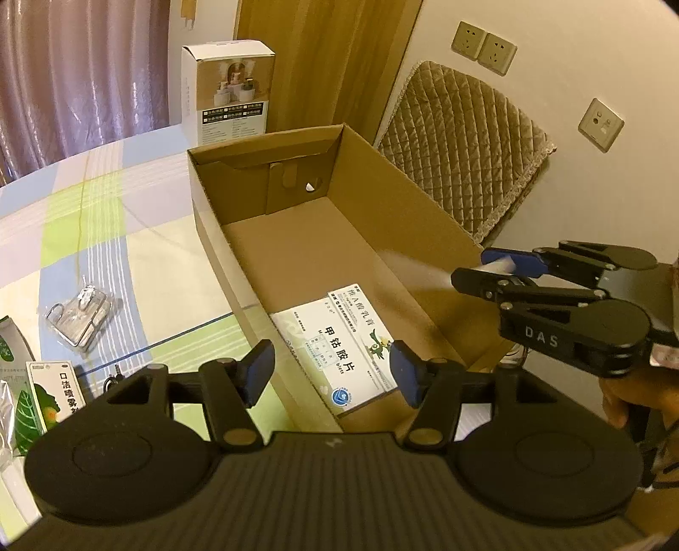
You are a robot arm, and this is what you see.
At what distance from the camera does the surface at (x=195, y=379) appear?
8.9 cm.
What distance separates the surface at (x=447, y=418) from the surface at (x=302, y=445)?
3.5 cm.
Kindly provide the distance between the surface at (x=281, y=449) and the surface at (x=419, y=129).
84.5 cm.
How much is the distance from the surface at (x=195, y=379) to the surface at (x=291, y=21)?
70.7 cm.
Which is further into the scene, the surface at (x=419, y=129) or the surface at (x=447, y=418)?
The surface at (x=419, y=129).
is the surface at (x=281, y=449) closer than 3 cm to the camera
No.
